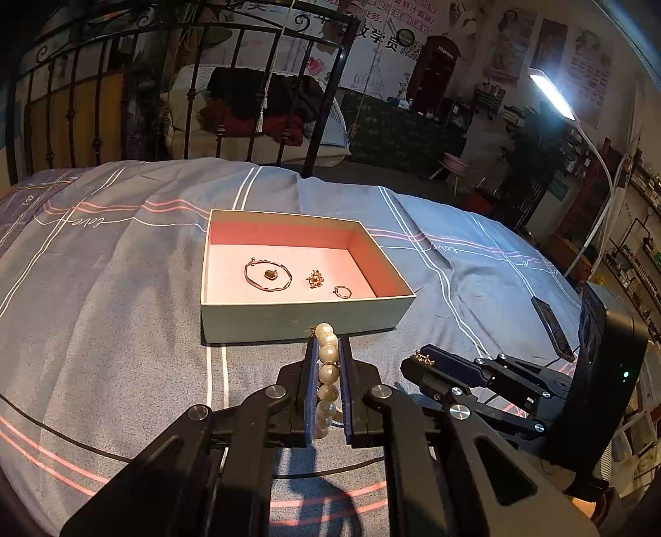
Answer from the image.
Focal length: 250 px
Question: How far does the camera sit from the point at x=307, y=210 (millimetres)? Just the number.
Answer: 411

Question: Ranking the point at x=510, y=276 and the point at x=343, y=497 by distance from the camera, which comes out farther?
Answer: point at x=510, y=276

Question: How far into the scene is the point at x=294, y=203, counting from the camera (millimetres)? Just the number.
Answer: 416

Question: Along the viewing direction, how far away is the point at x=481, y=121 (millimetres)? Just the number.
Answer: 2366

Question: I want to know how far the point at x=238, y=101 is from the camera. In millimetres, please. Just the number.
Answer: 1112

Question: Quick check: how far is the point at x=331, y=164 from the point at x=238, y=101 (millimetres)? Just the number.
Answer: 697

